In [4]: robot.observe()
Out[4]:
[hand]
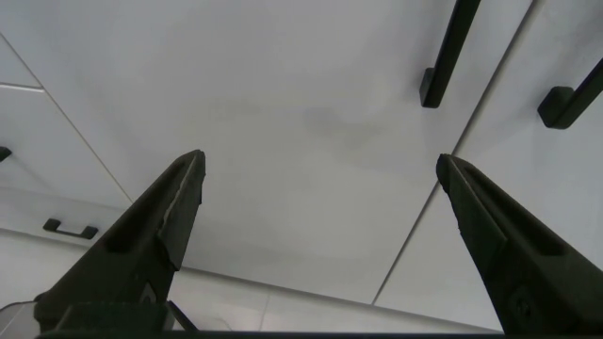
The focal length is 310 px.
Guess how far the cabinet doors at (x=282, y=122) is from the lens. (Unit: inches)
Around 10.7 in.
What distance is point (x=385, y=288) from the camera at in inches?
It's roughly 18.8 in from the lens.
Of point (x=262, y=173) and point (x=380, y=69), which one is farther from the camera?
It's point (x=262, y=173).
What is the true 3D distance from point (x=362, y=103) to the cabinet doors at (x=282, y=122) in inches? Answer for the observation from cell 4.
Best guess: 2.9 in.
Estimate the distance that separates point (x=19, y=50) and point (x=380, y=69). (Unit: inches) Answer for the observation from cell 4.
Estimated: 12.6 in.
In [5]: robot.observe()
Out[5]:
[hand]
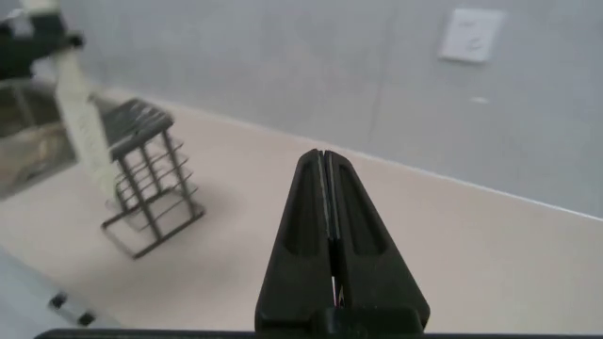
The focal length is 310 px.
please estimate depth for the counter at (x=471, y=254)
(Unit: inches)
Somewhere near 24.2 in.
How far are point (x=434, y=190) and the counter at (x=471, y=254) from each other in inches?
Estimated: 7.4 in.
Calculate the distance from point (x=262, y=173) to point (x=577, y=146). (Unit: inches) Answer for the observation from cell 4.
Somewhere around 10.4 in.
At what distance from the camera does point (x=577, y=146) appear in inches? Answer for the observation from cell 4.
8.5 in.
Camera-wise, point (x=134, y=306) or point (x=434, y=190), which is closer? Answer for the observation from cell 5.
Point (x=134, y=306) is nearer.
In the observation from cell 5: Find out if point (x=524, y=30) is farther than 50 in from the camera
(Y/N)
N
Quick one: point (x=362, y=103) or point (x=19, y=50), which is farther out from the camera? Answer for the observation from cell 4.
Point (x=19, y=50) sits farther back.
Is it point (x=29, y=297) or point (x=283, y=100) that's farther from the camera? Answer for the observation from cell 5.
Point (x=283, y=100) is farther.
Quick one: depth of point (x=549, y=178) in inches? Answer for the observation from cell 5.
Point (x=549, y=178) sits about 28.3 in away.
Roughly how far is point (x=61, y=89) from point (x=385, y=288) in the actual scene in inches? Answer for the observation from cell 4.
Around 19.2 in, point to point.
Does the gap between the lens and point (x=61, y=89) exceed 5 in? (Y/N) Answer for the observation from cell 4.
Y
